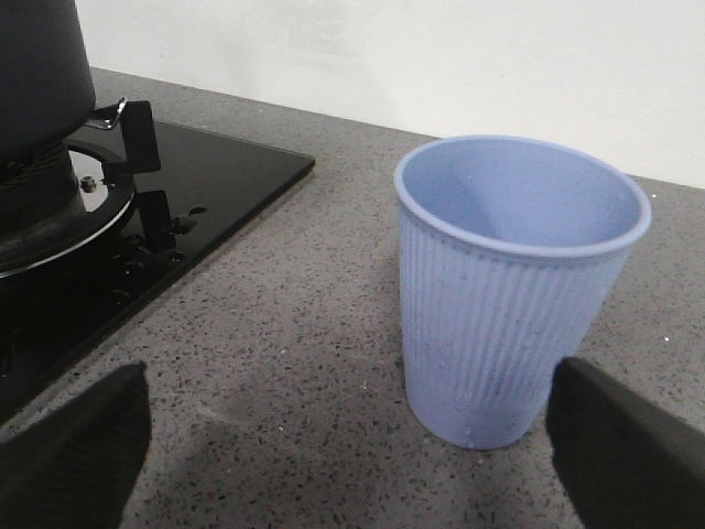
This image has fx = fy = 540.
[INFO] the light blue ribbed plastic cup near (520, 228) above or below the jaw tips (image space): above
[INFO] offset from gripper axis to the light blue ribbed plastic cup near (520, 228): 6.9 cm right; 0.2 cm up
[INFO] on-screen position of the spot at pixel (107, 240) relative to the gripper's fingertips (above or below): above
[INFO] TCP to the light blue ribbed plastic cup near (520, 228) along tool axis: 11.4 cm
